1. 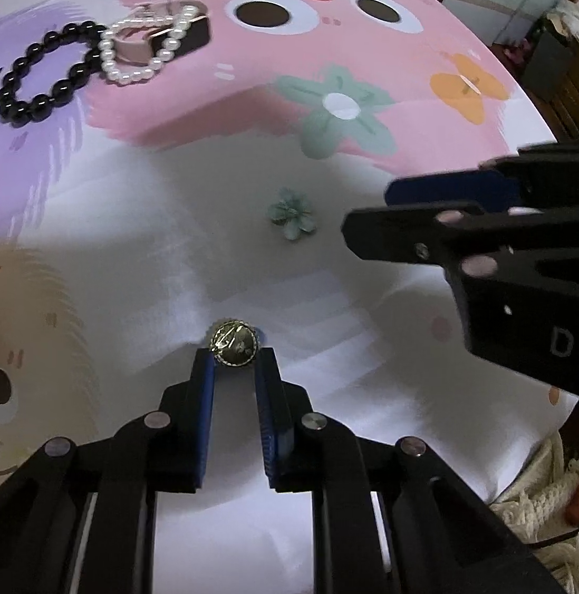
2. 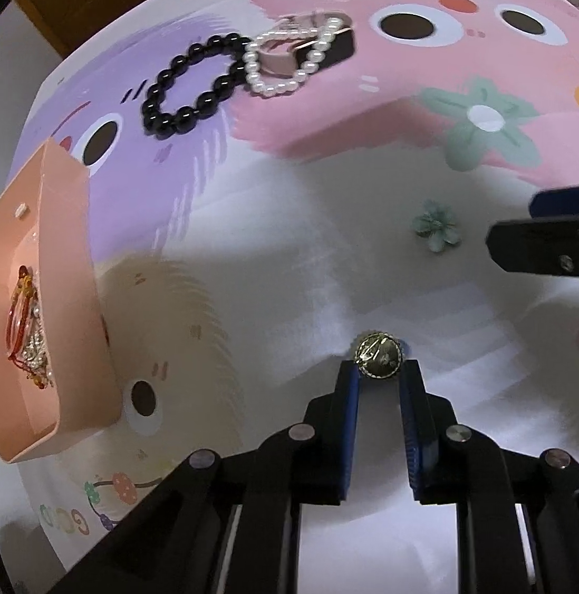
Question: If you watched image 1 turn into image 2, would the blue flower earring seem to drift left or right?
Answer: right

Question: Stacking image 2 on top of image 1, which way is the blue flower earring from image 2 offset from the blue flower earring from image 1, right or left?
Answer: right

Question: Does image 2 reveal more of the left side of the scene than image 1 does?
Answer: yes

